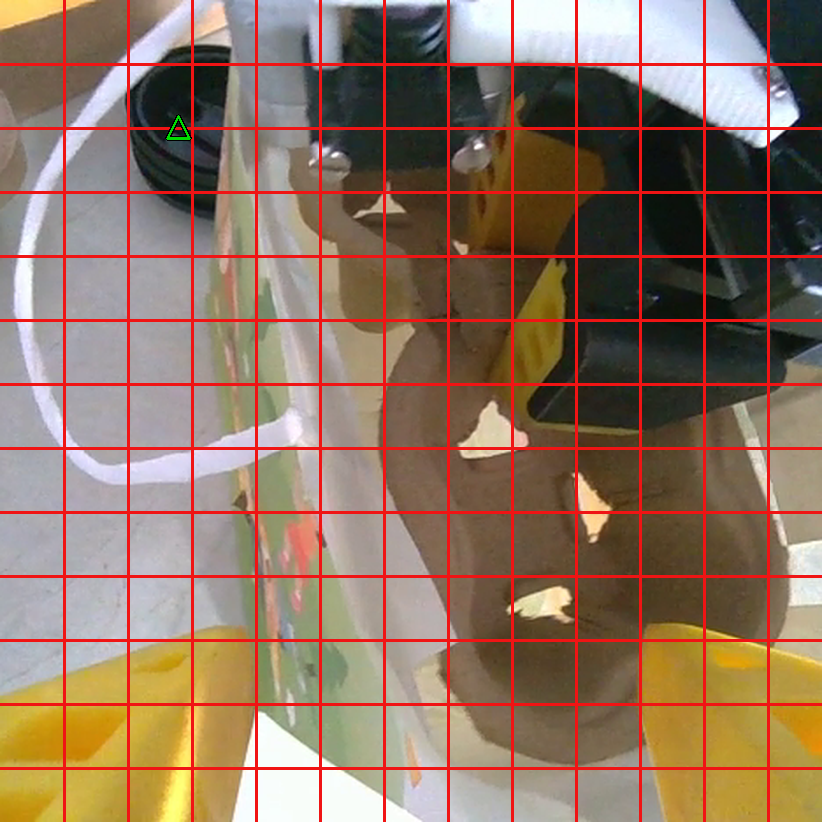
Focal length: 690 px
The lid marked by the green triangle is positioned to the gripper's left.
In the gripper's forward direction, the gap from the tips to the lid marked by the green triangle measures thirty-one centimetres.
